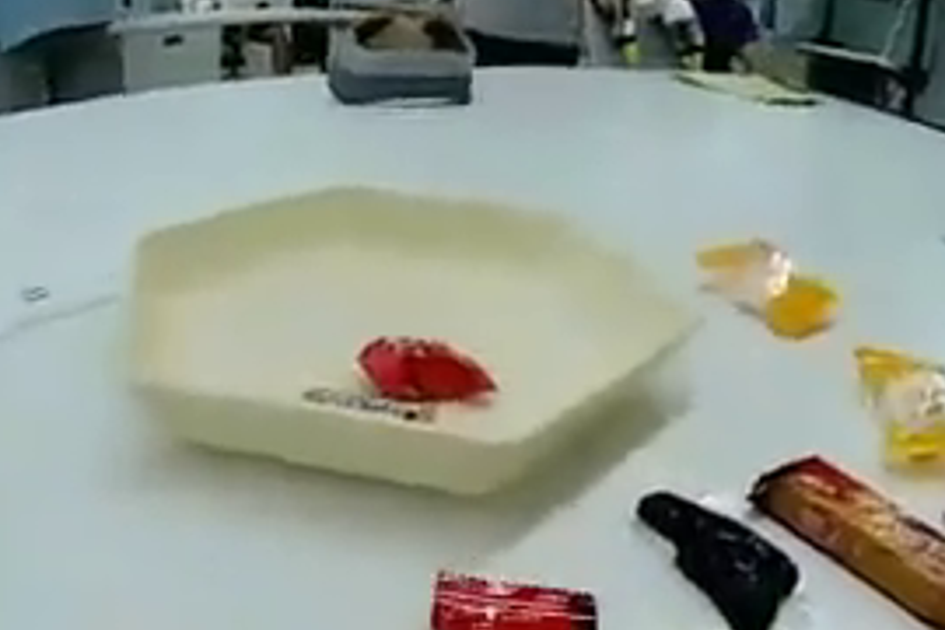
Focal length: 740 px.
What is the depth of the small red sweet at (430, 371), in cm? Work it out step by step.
Physical size ≈ 4.1 cm
Edge pixels: (365, 371), (488, 371)
Size in the image = 488 - 365 = 123 px
Distance from the camera = focal length × physical size / size in the image = 740 × 4.1 / 123 = 24.7 cm
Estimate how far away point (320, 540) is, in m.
0.19
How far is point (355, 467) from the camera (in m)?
0.20
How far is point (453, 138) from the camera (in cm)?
63.6
